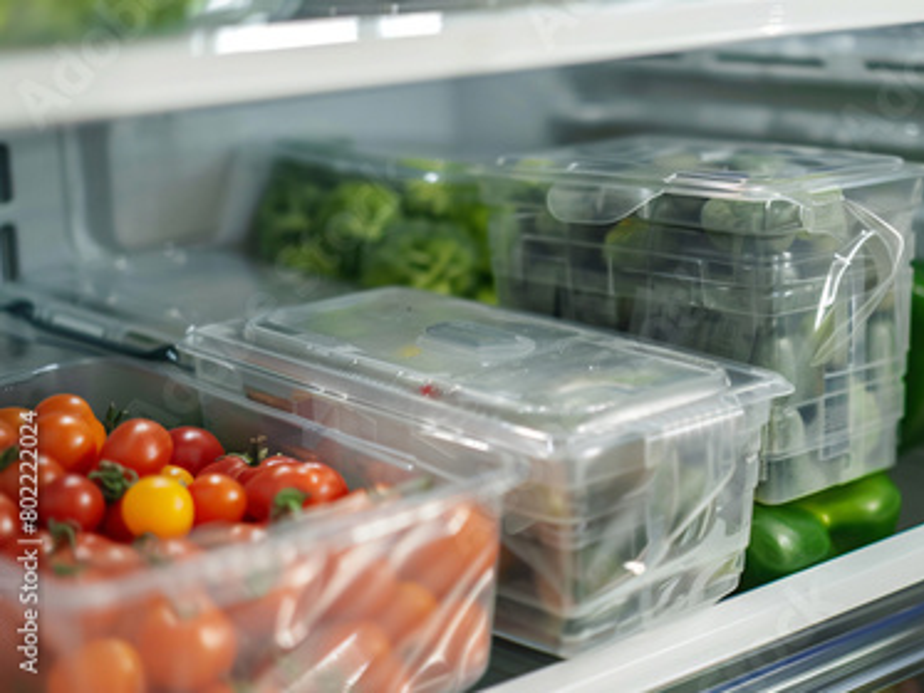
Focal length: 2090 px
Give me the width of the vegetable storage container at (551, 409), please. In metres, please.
Approx. 0.125 metres
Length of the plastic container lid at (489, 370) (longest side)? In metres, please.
Approx. 0.242 metres
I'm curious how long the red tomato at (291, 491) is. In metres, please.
Approx. 0.037 metres
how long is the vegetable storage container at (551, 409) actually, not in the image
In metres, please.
Approx. 0.234 metres
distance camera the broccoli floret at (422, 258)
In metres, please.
Approx. 1.095 metres
